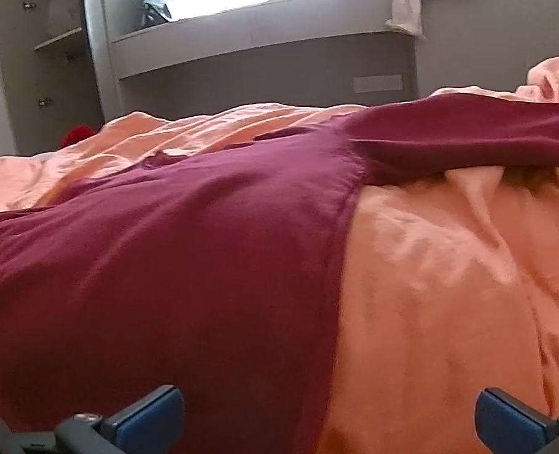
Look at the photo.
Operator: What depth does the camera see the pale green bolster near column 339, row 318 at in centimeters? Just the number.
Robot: pale green bolster not visible
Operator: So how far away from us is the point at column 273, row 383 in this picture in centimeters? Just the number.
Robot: 20.4
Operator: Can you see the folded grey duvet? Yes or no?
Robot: no
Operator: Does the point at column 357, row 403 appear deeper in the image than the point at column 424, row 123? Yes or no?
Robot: no
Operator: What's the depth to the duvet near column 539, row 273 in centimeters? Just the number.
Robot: 26.1
